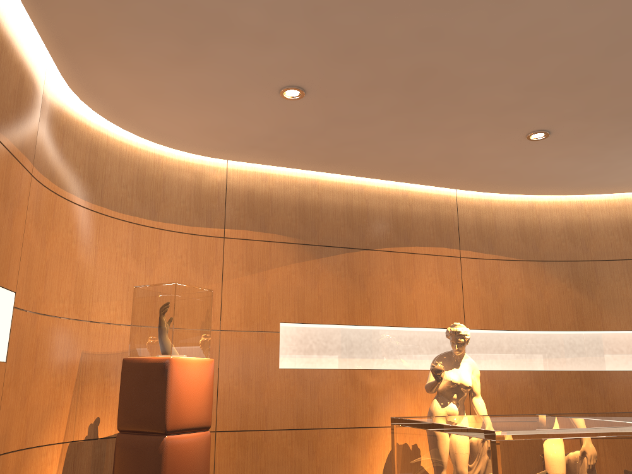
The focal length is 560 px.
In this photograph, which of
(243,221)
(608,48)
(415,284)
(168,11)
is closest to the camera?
(168,11)

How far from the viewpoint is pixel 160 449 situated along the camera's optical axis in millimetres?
3533

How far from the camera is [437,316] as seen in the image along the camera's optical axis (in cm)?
561

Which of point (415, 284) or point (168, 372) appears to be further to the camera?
point (415, 284)

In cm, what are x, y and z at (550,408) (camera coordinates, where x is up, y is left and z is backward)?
(-173, -237, -567)

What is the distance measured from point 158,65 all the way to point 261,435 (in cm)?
308

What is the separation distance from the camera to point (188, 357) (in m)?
3.85

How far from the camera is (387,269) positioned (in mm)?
5548

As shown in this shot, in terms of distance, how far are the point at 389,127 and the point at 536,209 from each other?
2.58 m

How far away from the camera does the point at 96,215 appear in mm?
4287

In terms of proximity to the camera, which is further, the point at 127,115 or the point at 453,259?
the point at 453,259

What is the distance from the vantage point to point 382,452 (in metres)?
5.09

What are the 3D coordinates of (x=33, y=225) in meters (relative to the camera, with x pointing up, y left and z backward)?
(0.08, 1.80, -3.56)

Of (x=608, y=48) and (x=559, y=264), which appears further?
(x=559, y=264)

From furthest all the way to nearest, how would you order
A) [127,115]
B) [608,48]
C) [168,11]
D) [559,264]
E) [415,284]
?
1. [559,264]
2. [415,284]
3. [127,115]
4. [608,48]
5. [168,11]

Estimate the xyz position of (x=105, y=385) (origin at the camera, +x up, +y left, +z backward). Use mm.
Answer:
(-1113, 1575, -4178)

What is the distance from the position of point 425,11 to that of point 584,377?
4.35 metres

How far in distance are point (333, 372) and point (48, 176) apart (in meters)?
2.89

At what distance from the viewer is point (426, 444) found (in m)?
1.77

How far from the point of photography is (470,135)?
4.63 metres

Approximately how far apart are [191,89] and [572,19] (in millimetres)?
2432

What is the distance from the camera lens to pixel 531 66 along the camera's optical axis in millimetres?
3610

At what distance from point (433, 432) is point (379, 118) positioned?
9.88ft
